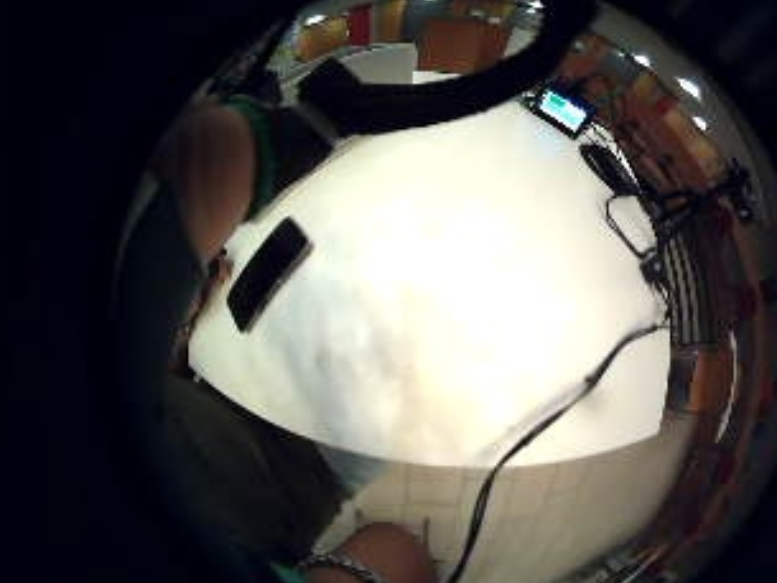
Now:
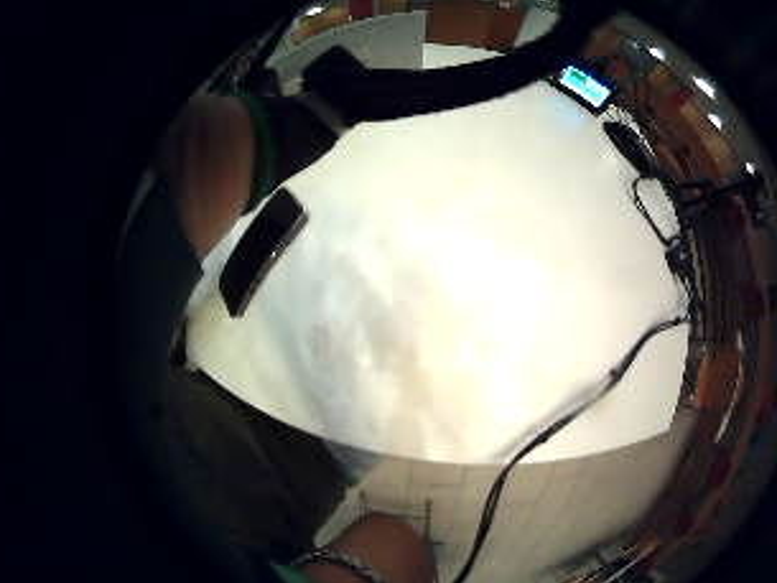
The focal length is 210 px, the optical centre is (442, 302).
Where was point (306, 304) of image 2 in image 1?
[311, 321]
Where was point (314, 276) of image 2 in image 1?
[317, 296]
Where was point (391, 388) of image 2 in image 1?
[388, 395]
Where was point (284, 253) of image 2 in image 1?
[289, 278]
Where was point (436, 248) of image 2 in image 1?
[426, 271]
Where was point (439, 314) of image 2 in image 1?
[429, 329]
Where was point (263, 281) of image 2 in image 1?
[271, 301]
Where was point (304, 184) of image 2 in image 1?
[308, 215]
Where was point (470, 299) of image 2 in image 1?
[456, 315]
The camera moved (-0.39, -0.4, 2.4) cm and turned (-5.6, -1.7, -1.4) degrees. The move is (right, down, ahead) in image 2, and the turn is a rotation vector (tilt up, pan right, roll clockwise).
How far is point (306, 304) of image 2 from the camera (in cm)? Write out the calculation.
Match in image 1: (311, 321)
Lens distortion: too large to triangulate
Depth by eye ≈ 17.1 cm
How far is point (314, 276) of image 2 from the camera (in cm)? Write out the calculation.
Match in image 1: (317, 296)
Lens distortion: too large to triangulate
Depth by eye ≈ 17.5 cm
